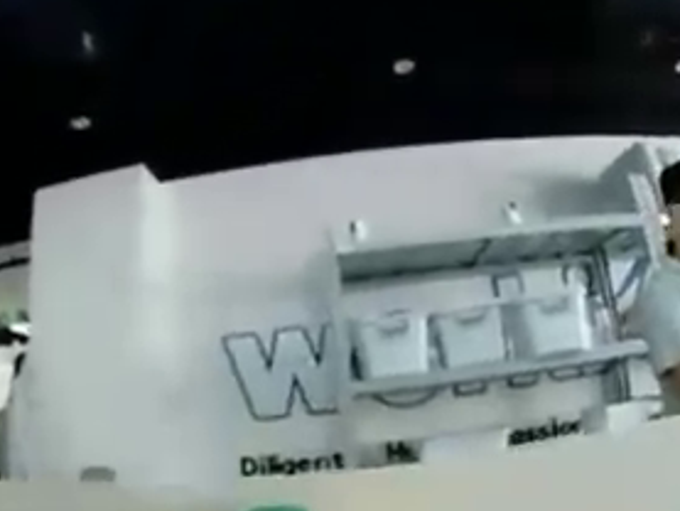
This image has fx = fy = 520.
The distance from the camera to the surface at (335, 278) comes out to 2.1 m.
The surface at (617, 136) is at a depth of 2.9 m.
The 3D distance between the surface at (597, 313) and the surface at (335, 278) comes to 1.3 m.
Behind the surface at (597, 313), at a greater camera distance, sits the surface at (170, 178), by 0.6 m.
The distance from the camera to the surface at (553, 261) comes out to 2.7 m.
